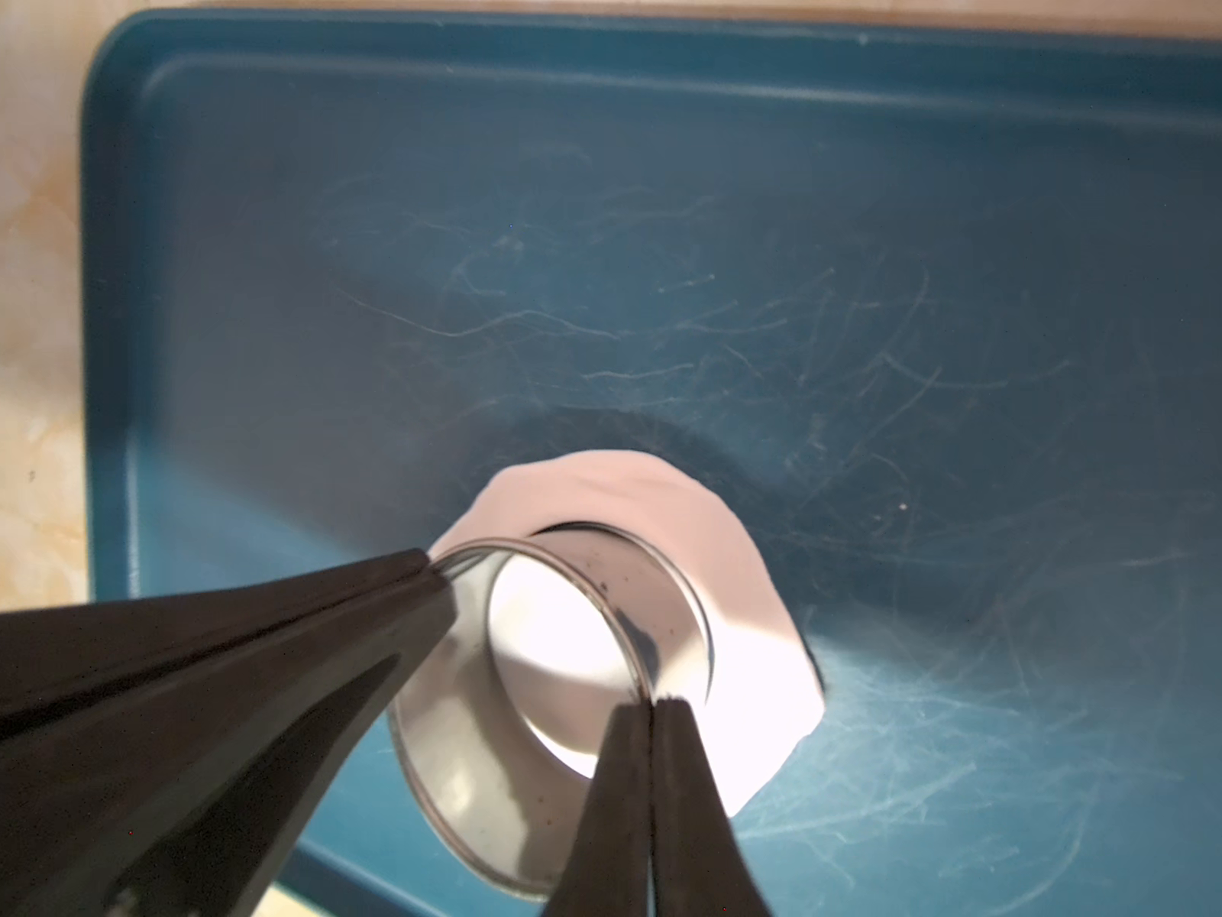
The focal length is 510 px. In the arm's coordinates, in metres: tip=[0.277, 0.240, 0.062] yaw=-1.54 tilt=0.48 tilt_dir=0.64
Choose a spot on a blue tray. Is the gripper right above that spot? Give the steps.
Blue tray: at (964, 288)
Where the gripper would land: (682, 669)
Error right in the image ≈ 0.060 m
Error up in the image ≈ 0.082 m
Image right, in the arm's axes = (cos(yaw), sin(yaw)) = (cos(-1.54), sin(-1.54)) = (0.031, -1.000)
Image up, in the arm's axes = (-sin(yaw), cos(yaw)) = (1.000, 0.031)
Move = error right * image right + error up * image up = 0.060 * (0.031, -1.000) + 0.082 * (1.000, 0.031) = (0.084, -0.057) m
Goal = tip + move = (0.277, 0.240) + (0.084, -0.057) = (0.361, 0.183) m
Length of the move = sqrt(0.084^2 + (-0.057)^2) = 0.102 m
Lined up (within 0.02 m)? 0.102 >= 0.02, so no
